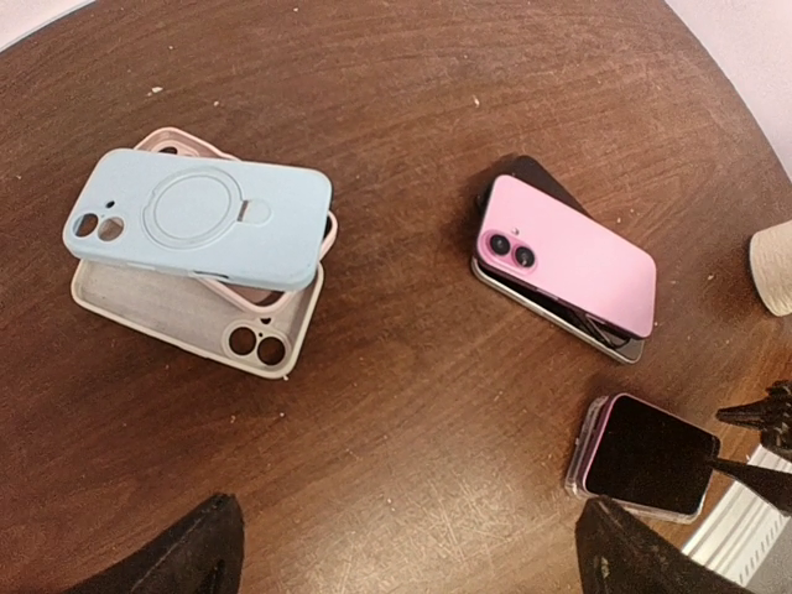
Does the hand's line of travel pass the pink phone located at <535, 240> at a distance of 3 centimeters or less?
no
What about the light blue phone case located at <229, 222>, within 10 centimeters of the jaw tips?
no
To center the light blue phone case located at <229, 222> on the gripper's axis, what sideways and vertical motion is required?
9.5 centimeters left and 4.5 centimeters up
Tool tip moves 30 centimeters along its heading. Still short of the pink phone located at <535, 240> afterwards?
no
